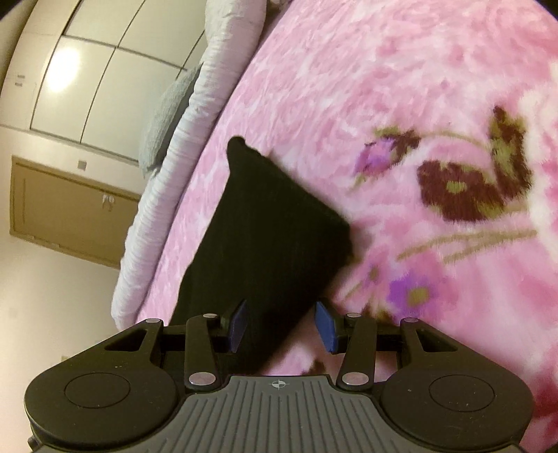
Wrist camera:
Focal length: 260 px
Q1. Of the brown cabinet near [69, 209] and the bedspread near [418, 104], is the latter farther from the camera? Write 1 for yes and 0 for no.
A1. 0

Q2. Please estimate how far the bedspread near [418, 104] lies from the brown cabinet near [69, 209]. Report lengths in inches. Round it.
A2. Close to 104 in.

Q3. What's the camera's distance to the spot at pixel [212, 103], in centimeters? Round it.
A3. Depth: 66 cm.

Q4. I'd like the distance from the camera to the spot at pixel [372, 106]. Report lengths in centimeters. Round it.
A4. Estimated at 16 cm.

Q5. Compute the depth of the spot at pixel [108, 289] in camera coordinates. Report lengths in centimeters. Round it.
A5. The camera is 207 cm from the spot at pixel [108, 289].

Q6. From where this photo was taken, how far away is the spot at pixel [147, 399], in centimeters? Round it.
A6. Maybe 5 cm.

